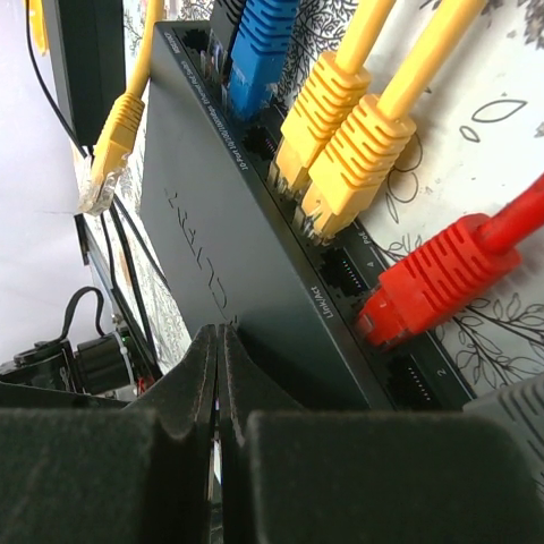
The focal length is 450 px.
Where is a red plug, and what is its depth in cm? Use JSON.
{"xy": [448, 271], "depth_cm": 7.5}
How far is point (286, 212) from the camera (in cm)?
11.1
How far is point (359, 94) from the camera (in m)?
0.090
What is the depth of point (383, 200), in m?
0.106
